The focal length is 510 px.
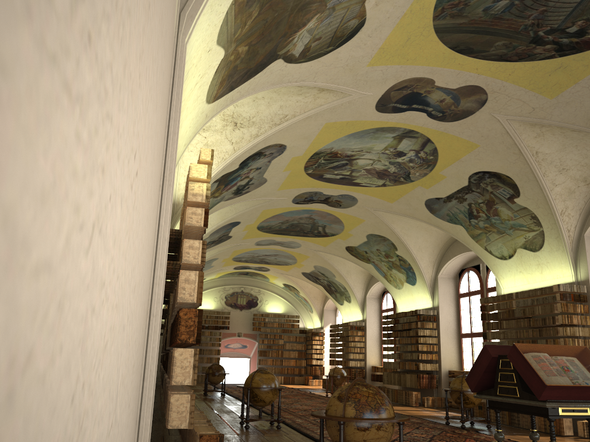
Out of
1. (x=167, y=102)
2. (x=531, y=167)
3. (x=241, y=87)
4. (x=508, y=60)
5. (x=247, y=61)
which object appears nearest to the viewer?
(x=167, y=102)

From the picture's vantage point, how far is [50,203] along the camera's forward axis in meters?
0.44

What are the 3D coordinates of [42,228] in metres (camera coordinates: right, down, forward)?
(-0.21, 0.00, 0.43)

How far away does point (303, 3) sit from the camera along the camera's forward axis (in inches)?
265

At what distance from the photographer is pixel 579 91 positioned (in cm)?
1040

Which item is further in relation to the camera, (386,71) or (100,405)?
(386,71)

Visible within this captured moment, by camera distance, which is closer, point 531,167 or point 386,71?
point 386,71

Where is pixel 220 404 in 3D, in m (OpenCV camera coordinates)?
(-2.74, 6.36, 18.76)

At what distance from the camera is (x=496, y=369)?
7.90m

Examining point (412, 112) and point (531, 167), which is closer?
point (412, 112)

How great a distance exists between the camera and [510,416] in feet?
47.5

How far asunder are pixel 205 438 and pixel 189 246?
106 inches

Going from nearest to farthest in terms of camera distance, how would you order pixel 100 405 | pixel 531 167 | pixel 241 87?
pixel 100 405 < pixel 241 87 < pixel 531 167

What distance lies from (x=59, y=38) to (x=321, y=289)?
32.6 metres

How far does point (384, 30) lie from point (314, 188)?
9.28 metres

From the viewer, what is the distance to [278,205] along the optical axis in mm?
19404

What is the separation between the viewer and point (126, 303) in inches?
58.6

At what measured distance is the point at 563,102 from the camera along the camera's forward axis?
35.6ft

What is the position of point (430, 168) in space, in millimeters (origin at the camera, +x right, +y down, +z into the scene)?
(4017, -1863, 15123)

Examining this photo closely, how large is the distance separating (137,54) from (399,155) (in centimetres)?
1411

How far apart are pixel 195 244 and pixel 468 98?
7369mm

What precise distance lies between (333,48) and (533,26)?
11.8ft

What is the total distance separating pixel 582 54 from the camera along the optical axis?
374 inches
